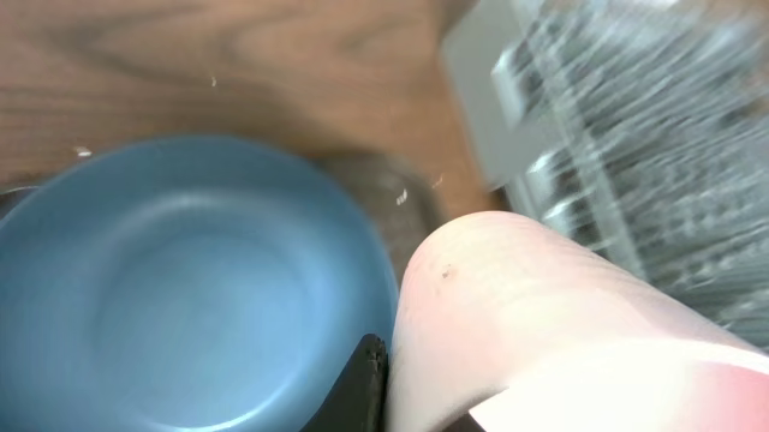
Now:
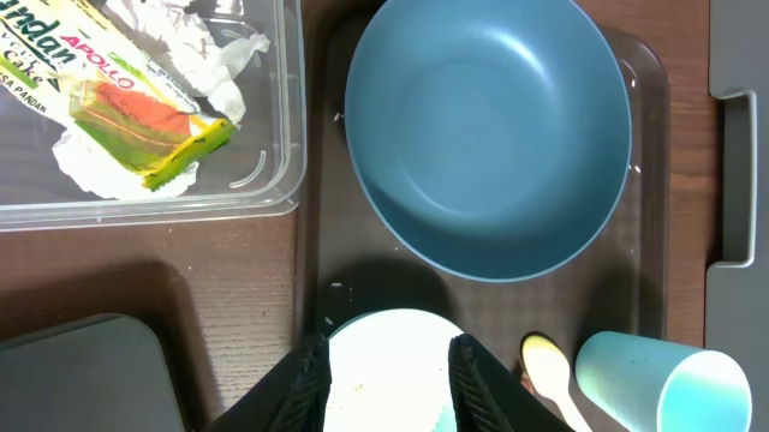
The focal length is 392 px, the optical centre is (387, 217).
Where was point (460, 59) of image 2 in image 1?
[183, 233]
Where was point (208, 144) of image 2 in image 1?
out of view
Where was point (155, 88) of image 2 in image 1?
out of view
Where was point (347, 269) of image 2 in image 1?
out of view
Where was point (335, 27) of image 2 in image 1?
out of view
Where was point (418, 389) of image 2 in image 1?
out of view
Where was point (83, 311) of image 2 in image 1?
out of view
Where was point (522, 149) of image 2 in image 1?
[287, 312]
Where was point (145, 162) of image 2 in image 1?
out of view
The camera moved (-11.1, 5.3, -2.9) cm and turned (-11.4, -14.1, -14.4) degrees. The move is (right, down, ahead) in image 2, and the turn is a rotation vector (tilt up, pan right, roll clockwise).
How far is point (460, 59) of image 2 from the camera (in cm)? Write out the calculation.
Match in image 1: (183, 233)
Lens distortion: small
Corrected for the turn = (183, 233) rotated by (11.4, 14.1, 14.4) degrees = (302, 120)
Shift in x = 302 − 460 = -158 px
Pixels from centre = 302 − 387 = -85 px
Depth = (focal length × move right − pixels from centre × move ahead) / shift = (392 × (-11.1) − (-85) × (-2.9)) / (-158) = (-4351.2 − 246.5) / (-158) = -4597.7 / (-158) = 29.1 cm
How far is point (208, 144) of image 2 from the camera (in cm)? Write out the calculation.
Match in image 1: out of view, so can't triangulate
Estimated depth ≈ 20.8 cm
